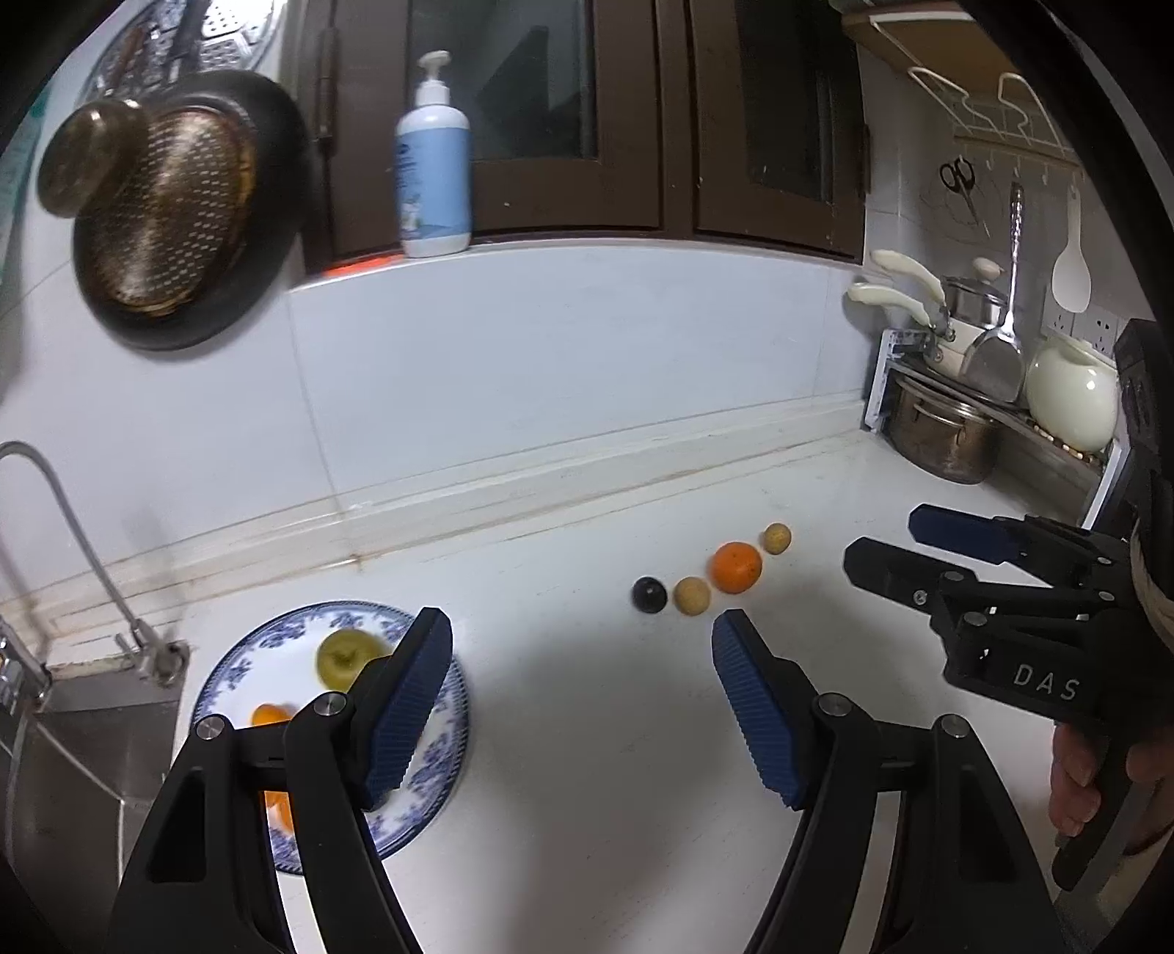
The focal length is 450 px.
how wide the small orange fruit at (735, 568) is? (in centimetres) 4.3
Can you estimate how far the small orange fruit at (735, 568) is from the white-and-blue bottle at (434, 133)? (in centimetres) 41.6
